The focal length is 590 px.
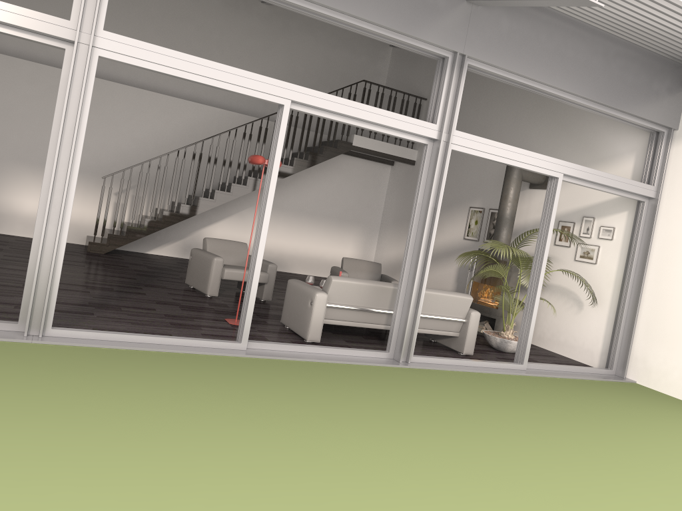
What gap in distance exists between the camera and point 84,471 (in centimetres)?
257

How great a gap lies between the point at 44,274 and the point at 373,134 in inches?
412

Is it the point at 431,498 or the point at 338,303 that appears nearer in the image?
the point at 431,498

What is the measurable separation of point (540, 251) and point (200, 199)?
6.24 metres

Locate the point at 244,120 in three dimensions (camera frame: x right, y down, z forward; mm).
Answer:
(-1913, -2227, 11732)

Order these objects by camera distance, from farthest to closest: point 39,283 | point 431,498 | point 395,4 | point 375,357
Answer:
point 375,357, point 395,4, point 39,283, point 431,498

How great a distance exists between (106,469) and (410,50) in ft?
14.8

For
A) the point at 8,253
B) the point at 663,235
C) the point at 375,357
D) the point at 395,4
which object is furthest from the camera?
the point at 8,253

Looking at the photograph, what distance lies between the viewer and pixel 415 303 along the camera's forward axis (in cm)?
580

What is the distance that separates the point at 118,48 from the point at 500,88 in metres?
7.33

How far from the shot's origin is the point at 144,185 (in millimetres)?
10121

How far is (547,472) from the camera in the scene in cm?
358

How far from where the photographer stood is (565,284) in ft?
27.1

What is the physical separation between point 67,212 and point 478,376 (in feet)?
13.2

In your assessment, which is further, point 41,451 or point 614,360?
point 614,360

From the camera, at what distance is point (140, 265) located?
9421 mm

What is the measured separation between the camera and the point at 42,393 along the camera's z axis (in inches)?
133

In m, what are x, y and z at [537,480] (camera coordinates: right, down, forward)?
(1.14, 1.44, 3.42)

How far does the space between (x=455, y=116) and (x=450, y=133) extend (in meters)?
0.17

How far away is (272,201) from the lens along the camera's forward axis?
16.7ft

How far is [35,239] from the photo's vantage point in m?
4.42

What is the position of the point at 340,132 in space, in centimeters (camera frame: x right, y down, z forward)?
(-2, -234, 1371)

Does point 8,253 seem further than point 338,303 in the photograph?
Yes
